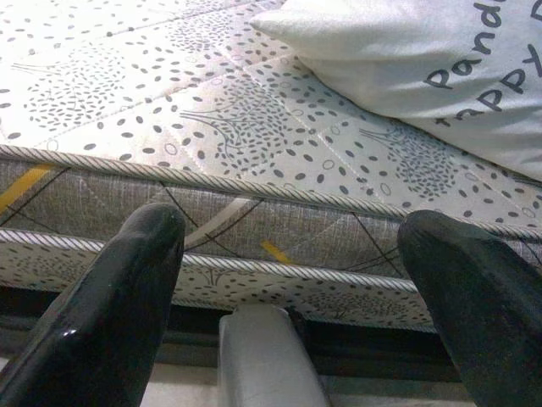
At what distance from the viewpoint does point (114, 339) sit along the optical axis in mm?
61

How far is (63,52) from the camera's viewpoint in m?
0.306

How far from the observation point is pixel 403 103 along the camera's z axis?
303 millimetres

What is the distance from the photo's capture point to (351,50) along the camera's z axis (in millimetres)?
283

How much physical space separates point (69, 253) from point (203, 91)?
0.179 meters

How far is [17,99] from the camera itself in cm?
26.6

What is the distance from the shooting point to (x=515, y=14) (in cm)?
24.6

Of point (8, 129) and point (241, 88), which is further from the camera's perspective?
point (241, 88)

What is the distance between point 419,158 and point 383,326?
0.221m

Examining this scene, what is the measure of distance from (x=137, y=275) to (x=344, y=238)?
218 mm

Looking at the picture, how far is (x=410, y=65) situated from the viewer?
0.274 meters

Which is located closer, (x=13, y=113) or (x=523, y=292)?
(x=523, y=292)

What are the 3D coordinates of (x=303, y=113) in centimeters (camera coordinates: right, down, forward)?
(2.5, -8.3, 31.1)

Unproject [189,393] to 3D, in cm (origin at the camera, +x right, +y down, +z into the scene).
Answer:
(-13.4, 29.1, 52.8)

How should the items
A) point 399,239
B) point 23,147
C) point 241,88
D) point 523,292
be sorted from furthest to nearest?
point 241,88, point 23,147, point 399,239, point 523,292

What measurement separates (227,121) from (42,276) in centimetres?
25.3

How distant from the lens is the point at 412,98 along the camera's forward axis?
0.970 feet

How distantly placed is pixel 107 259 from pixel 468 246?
0.076 meters

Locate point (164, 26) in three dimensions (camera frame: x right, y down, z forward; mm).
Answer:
(-116, -186, 355)

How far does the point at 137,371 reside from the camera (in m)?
0.072

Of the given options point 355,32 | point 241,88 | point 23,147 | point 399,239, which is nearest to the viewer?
point 399,239

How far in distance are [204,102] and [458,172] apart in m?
0.236

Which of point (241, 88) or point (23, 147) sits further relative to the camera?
point (241, 88)
